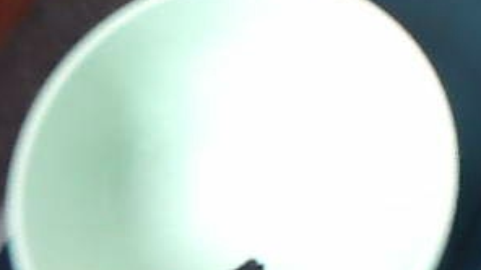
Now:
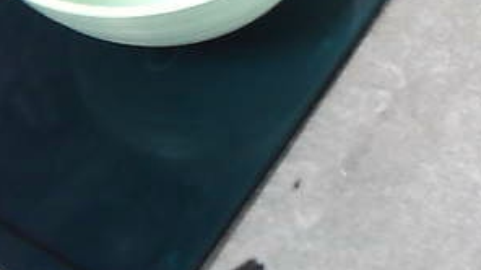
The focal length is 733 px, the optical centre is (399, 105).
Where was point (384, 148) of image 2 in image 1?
out of view
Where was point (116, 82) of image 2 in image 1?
out of view
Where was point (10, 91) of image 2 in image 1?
out of view
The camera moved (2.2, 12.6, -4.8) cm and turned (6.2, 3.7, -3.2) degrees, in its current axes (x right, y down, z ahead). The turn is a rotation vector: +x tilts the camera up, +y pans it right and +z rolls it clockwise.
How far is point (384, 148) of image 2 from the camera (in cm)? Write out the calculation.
Same point in image 1: out of view, so can't triangulate
Depth ≈ 27.7 cm
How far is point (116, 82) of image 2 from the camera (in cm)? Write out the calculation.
Same point in image 1: out of view, so can't triangulate
Depth ≈ 28.5 cm
